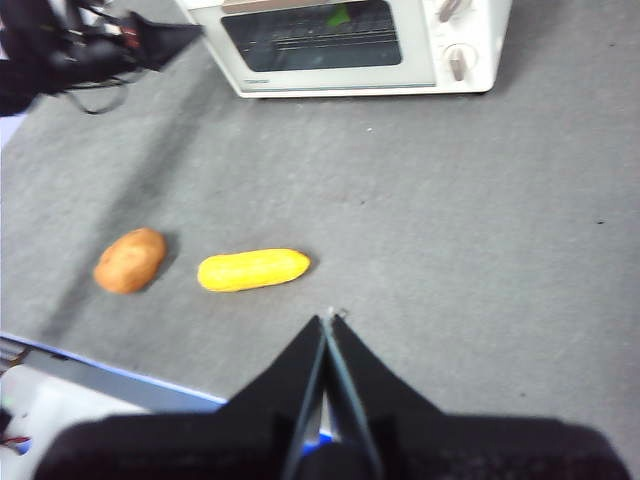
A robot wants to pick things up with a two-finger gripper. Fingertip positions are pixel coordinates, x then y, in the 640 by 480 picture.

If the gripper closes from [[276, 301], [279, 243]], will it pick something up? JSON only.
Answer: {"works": true}

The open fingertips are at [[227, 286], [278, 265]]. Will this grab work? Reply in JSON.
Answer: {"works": false, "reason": "too_narrow"}

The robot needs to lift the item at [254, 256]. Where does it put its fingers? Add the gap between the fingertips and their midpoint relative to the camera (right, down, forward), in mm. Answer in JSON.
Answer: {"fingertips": [[252, 305], [261, 247]], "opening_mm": 75, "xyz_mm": [-84, 43, 529]}

